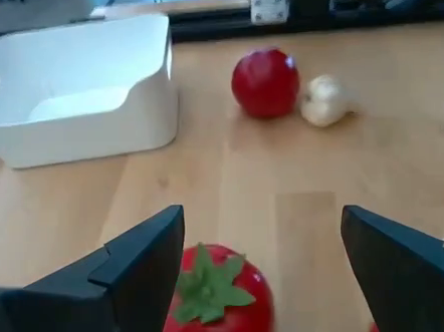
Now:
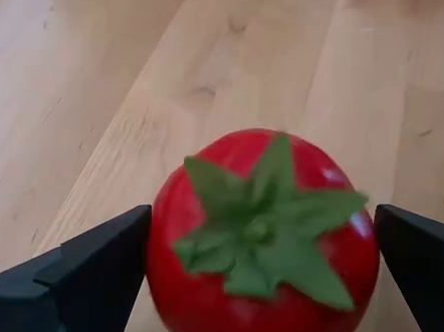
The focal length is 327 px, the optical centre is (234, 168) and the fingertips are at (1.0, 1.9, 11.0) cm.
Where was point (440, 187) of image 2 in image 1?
[305, 248]
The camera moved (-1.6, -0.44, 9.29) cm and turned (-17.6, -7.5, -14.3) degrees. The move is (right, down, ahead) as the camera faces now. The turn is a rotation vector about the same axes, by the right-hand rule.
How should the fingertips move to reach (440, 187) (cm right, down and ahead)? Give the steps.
In image 1: (305, 248)
Lens distortion: small
With the camera's turn undone = (305, 248) rotated by (17.6, 7.5, 14.3) degrees = (338, 168)
Disparity in x = 338 - 440 = -102 px
Pixels from centre = 338 - 234 = 104 px
Depth = (focal length × move right - pixels from centre × move ahead) / disparity = (327 × (-1.6) - 104 × 9.29) / (-102) = (-523.2 - 966.16) / (-102) = -1489.36 / (-102) = 14.6 cm
Right of the camera = (x - centre x) × depth / focal length = (440 - 234) × 14.6 / 327 = 9.2 cm
Down from the camera = (y - centre y) × depth / focal length = (187 - 168) × 14.6 / 327 = 0.8 cm
From the fingertips = (right, down, depth) - fingertips = (9.2, 0.8, 14.6) - (1.0, 1.9, 11.0) = (8.2, -1.1, 3.6) cm
Between the fingers? no
